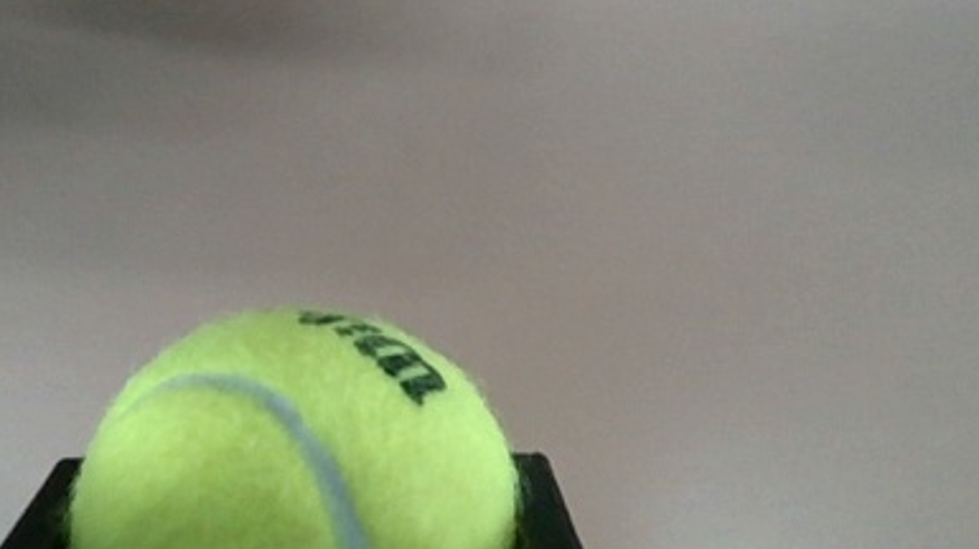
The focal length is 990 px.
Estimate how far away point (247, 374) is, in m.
0.128
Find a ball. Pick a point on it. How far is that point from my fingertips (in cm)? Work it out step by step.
Where the fingertips would meet: at (302, 494), depth: about 16.4 cm
Ball: at (296, 507), depth: about 11.6 cm
Forward = object depth - fingertip depth = 11.6 - 16.4 = -4.8 cm
Right of the fingertips: about 0.2 cm
Down from the fingertips: about -1.6 cm
Straight-line distance = sqrt(forward^2 + right^2 + down^2) = sqrt((-4.8)^2 + 0.2^2 + (-1.6)^2) = 5.1 cm
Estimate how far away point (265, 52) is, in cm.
39.1
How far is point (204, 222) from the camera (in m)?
0.433
